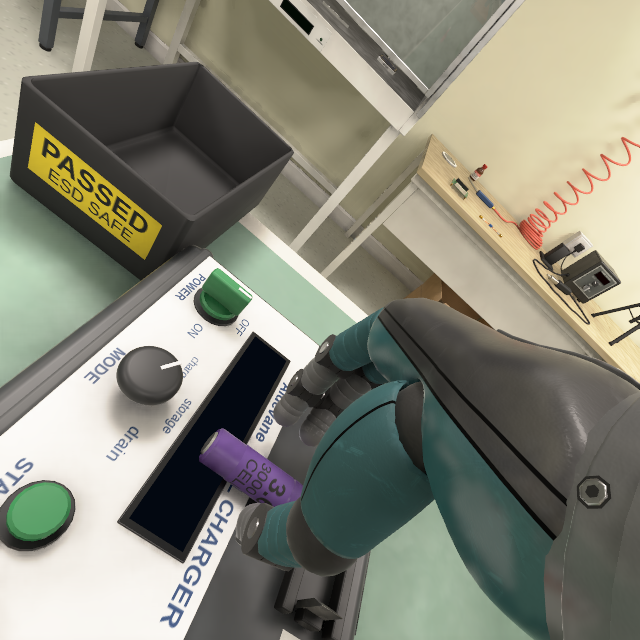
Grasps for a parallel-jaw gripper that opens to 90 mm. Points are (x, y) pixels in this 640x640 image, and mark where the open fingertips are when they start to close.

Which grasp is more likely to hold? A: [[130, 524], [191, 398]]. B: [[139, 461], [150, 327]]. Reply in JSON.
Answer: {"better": "B", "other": "slips"}

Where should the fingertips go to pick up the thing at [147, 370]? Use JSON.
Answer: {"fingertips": [[90, 360], [190, 412]]}

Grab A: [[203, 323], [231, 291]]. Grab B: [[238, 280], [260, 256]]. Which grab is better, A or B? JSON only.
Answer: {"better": "A", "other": "misses"}

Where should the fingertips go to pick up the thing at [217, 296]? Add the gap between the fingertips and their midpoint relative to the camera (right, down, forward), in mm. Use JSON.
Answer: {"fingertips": [[194, 340], [233, 273]], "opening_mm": 64, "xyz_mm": [-63, -10, 232]}

